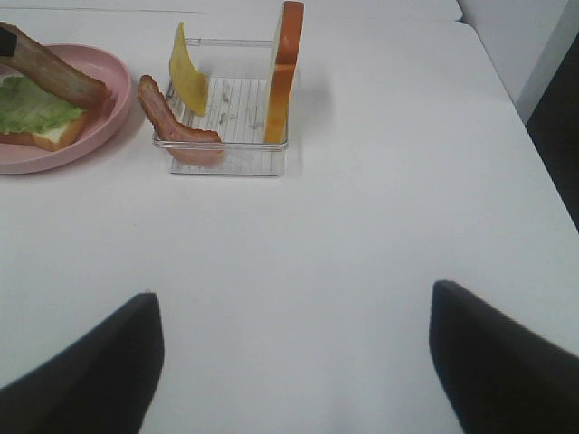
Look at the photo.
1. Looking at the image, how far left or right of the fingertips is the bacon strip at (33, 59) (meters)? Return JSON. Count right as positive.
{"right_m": -0.244}
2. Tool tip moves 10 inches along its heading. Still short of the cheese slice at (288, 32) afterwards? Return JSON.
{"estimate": true}
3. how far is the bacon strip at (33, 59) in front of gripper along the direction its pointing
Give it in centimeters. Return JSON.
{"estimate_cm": 37.2}
